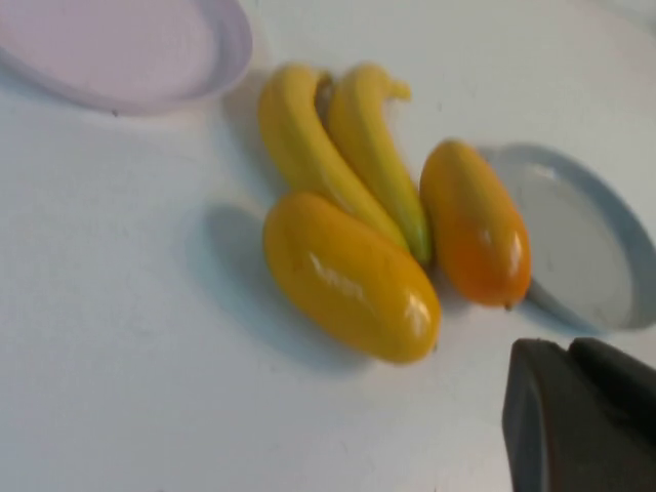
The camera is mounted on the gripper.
Distance between the banana @ column 356, row 127 and the grey plate @ column 592, row 251 please
Reply in plain English. The estimated distance from the grey plate @ column 592, row 251 to the banana @ column 356, row 127 is 0.235 m.
Distance between the fruit @ column 363, row 289 and the pink plate @ column 135, row 56 please
Reply in plain English. The estimated distance from the pink plate @ column 135, row 56 to the fruit @ column 363, row 289 is 0.216 m.
Width across the fruit @ column 363, row 289, please. Reply in plain English. Side to side, the width of the fruit @ column 363, row 289 is about 0.058 m.
Which is the more distant of the fruit @ column 363, row 289 and the grey plate @ column 592, row 251? Reply in plain English. Of the fruit @ column 363, row 289 and the grey plate @ column 592, row 251, the more distant from the viewpoint is the grey plate.
I'd like the real length of the fruit @ column 363, row 289, please. Reply in plain English. Tip to tip, the fruit @ column 363, row 289 measures about 0.110 m.
